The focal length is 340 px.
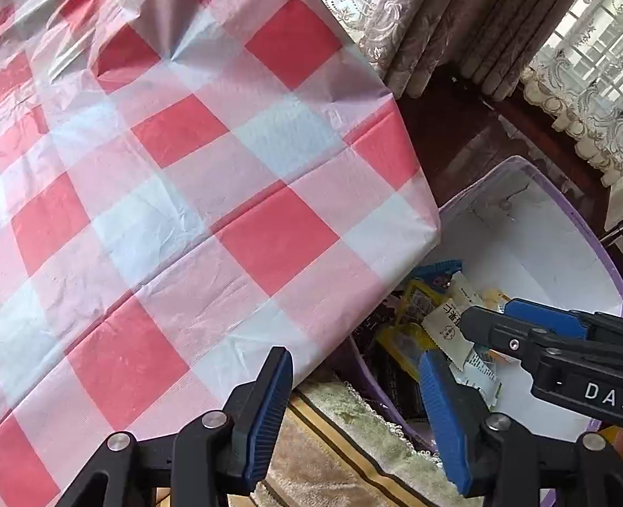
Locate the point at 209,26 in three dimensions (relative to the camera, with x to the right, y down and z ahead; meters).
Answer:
(-0.086, -0.179, 0.215)

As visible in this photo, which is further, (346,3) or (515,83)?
(515,83)

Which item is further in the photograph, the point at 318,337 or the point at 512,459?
the point at 318,337

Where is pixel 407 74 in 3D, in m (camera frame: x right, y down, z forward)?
(0.307, -0.612, 0.996)

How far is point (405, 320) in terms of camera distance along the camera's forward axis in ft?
0.92

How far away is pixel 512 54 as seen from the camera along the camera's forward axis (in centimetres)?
108.5

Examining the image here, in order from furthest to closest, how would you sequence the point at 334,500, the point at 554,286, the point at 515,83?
the point at 515,83 > the point at 554,286 > the point at 334,500

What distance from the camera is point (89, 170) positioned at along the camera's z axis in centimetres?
19.1

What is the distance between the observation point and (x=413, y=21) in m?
0.81

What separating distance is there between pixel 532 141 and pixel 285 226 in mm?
1818

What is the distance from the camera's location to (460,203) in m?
0.29

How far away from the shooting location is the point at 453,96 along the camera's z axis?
1453 mm

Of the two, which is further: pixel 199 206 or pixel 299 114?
pixel 299 114

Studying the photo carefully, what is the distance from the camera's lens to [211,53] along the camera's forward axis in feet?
0.75

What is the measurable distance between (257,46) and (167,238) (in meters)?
0.15

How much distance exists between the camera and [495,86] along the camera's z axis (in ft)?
4.14

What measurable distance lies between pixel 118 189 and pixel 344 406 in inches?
7.41

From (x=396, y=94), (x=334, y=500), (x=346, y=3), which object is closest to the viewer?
(x=334, y=500)

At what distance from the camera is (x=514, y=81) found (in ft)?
3.89

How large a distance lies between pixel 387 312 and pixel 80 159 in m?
0.28

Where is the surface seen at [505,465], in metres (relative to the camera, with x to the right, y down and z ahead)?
(0.040, 0.045, 0.053)

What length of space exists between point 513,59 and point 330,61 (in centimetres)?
141.6

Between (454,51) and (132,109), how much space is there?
4.973ft
